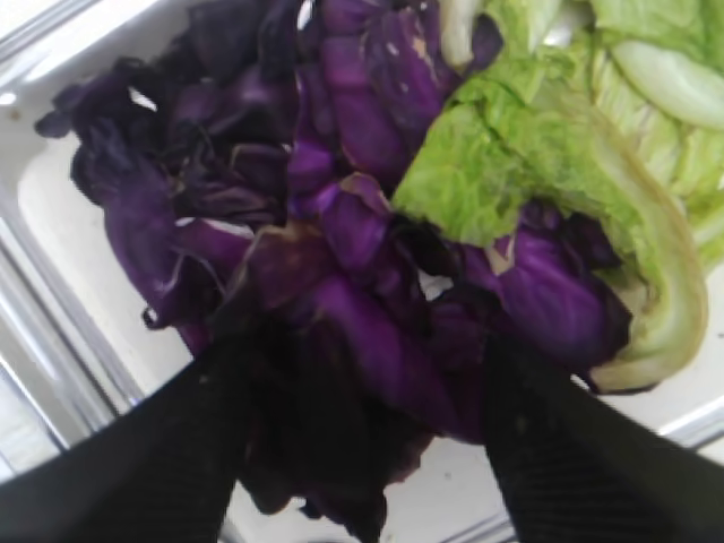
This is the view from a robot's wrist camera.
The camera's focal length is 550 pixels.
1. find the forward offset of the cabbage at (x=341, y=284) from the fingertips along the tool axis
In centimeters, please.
That'd be 1.0 centimeters.
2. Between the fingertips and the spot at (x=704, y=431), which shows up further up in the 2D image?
In the 2D image, the fingertips appear further up.
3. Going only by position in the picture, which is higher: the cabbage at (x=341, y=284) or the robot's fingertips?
In the picture, the cabbage at (x=341, y=284) appears higher than the robot's fingertips.
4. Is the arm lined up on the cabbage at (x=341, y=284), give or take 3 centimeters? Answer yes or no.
Yes.
